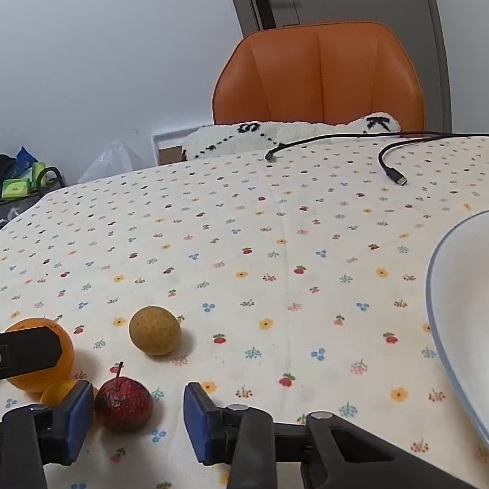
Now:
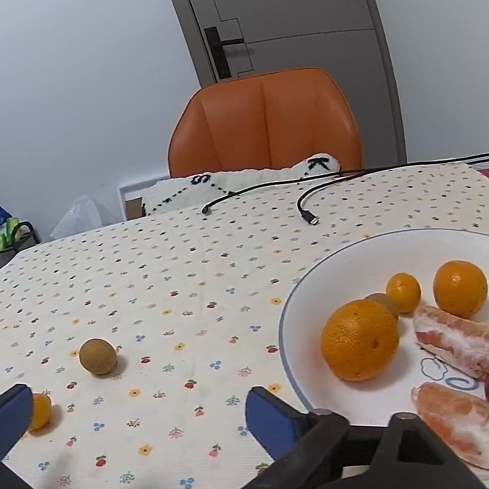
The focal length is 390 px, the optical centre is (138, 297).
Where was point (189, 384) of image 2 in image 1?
[285, 380]
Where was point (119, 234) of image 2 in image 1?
[166, 177]
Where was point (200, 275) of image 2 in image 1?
[277, 230]
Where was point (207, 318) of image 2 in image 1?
[297, 287]
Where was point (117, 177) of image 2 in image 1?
[150, 124]
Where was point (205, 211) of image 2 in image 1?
[268, 158]
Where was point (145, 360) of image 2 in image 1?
[219, 339]
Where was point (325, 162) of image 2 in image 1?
[386, 122]
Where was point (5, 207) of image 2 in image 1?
[31, 151]
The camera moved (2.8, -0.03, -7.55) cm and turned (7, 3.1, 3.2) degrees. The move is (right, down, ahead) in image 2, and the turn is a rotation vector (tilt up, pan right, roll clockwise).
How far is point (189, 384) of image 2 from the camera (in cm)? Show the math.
Same point in image 1: (285, 380)
Lens distortion: too large to triangulate
Depth: about 23.8 cm
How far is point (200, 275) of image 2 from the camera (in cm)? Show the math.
Same point in image 1: (277, 230)
Lens distortion: too large to triangulate
Depth: about 35.6 cm
